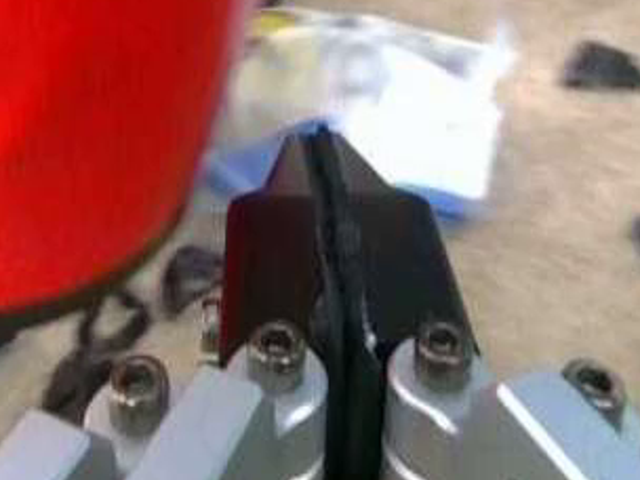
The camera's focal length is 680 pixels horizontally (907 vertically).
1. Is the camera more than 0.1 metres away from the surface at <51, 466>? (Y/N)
N
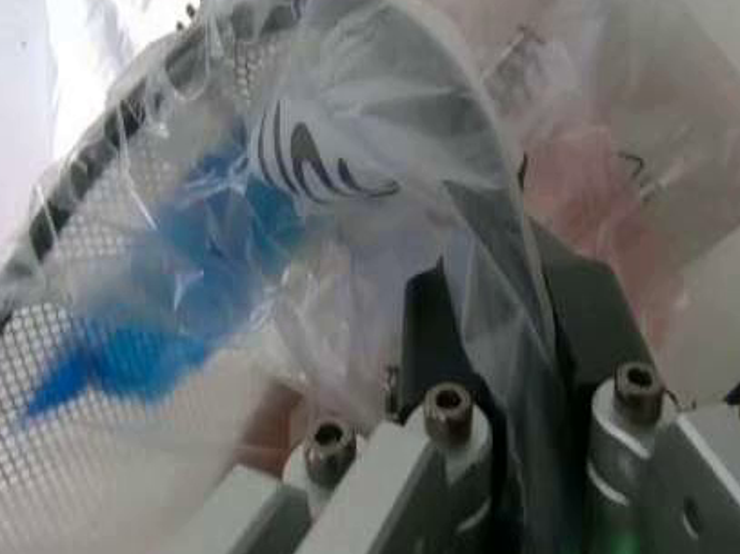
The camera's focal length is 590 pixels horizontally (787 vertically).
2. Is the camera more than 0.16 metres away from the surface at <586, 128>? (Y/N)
Y
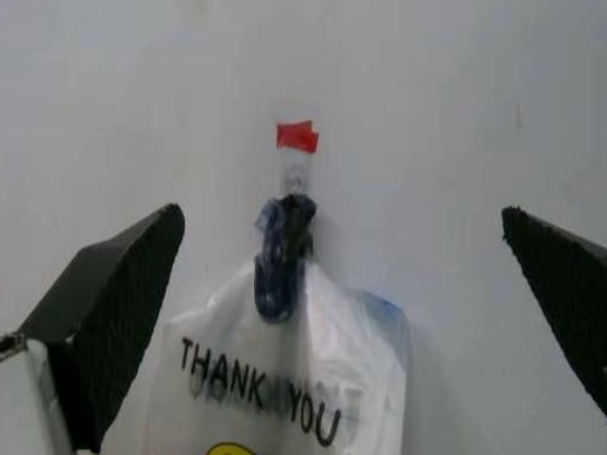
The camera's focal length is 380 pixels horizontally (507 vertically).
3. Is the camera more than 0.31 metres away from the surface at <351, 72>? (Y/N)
Y
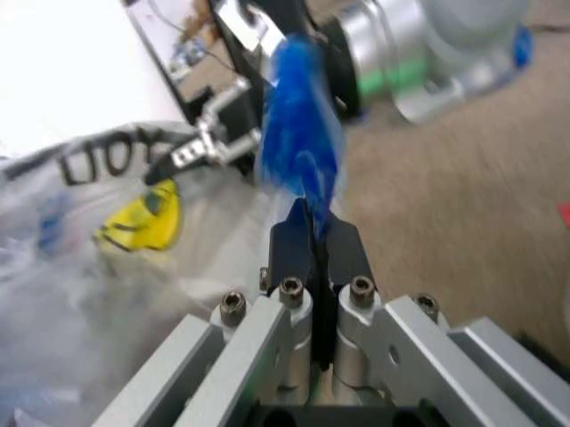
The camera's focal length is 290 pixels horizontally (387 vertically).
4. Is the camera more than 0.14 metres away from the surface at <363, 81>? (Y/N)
Y
